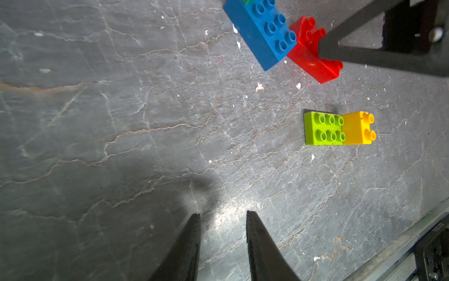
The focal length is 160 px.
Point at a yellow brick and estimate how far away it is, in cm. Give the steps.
Location: (357, 128)
Endpoints: (357, 112), (360, 144)
Span in pixels = sqrt((360 - 357)^2 + (144 - 112)^2) = 32 px
Real span: about 3.1 cm
Depth = focal length * real span / span in pixels = 160 * 3.1 / 32 = 15.5 cm
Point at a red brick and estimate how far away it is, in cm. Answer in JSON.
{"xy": [308, 58], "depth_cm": 16.1}
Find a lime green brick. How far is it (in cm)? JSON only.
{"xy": [320, 128], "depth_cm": 15.9}
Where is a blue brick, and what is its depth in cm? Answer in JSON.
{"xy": [262, 34], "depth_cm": 12.8}
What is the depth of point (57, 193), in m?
0.081
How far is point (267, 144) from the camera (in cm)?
14.1
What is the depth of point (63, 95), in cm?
8.6
